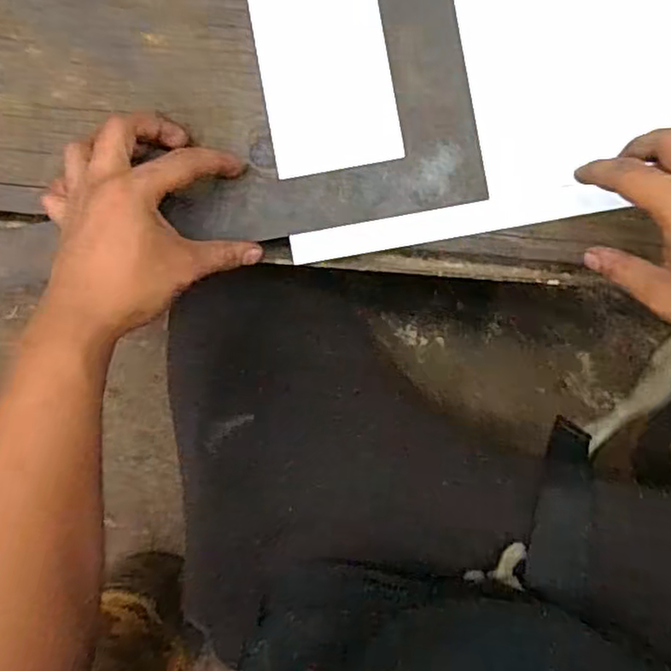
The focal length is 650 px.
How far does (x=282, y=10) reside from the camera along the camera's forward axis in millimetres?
423

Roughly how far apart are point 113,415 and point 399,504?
0.337 m

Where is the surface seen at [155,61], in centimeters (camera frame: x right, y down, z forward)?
(-11.9, -18.7, 44.1)

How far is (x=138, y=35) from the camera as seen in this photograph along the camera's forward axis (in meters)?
0.437

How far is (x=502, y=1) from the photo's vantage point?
0.412 meters

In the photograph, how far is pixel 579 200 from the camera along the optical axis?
0.414 meters

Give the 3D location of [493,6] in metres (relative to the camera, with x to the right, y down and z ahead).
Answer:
(0.107, -0.221, 0.413)

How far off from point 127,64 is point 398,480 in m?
0.492

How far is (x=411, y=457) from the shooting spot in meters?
0.732

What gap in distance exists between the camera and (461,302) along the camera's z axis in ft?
2.395

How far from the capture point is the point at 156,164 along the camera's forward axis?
0.393 m

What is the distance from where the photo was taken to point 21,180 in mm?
441

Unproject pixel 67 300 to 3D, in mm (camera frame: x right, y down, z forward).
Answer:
(-140, -21, 361)

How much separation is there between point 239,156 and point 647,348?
0.510 meters

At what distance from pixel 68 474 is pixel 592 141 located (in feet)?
1.219

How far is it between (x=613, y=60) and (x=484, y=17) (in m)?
0.091

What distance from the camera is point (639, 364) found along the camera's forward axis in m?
0.705

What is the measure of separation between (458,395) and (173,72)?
0.456 metres
